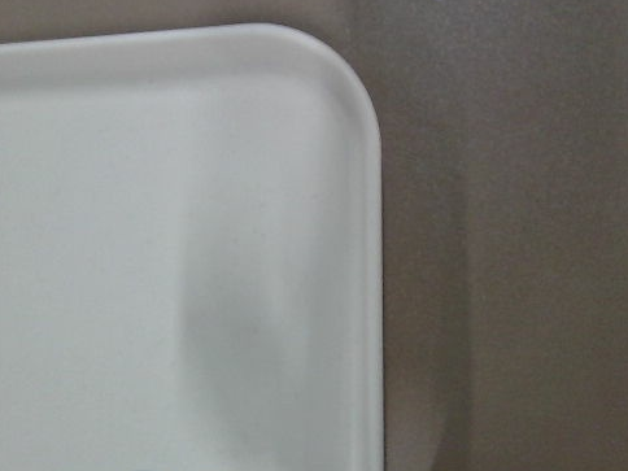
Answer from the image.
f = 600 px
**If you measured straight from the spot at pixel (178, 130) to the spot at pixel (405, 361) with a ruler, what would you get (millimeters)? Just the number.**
91

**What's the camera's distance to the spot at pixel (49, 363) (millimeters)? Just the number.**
181

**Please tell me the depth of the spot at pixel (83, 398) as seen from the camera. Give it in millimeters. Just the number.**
178

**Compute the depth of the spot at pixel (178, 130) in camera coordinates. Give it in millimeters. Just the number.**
175

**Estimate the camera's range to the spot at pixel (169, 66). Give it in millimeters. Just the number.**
174

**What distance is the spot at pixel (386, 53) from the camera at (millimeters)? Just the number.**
161

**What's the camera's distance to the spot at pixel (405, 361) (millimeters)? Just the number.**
158

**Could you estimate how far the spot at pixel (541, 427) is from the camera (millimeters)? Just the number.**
149

